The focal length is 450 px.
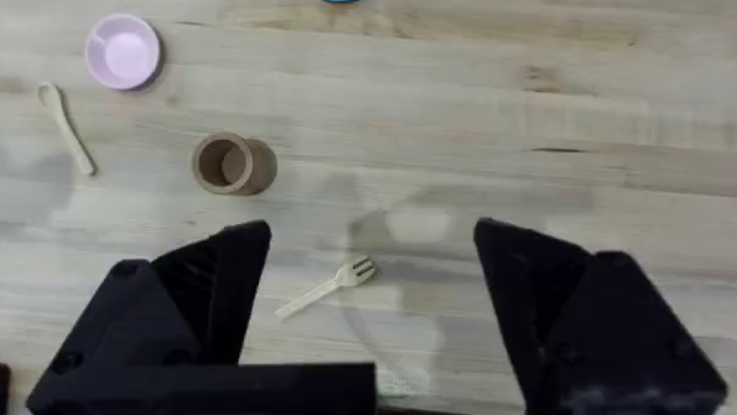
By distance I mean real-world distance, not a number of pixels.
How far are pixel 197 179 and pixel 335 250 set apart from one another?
0.152m

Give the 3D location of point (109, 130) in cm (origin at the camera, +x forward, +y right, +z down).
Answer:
(48.0, -27.6, -8.2)

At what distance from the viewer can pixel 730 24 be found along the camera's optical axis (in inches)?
17.90

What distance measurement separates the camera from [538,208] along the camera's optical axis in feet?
1.516

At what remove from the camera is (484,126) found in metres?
0.464

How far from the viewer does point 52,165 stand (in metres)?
0.483

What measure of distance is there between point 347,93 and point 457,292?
0.772 ft

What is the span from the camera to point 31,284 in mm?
484

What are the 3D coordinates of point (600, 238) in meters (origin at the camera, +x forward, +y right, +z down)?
(0.460, 0.234, 0.031)

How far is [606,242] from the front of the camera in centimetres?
45.9

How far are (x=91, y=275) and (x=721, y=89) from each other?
0.679 metres

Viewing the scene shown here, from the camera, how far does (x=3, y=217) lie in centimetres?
48.5

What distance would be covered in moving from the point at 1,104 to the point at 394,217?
0.439 m

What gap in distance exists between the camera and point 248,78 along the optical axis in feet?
1.556

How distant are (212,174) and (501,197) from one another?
0.288m

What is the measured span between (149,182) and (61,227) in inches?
4.20

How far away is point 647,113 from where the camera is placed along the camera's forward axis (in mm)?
458

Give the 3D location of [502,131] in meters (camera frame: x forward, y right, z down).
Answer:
(0.463, 0.137, -0.078)
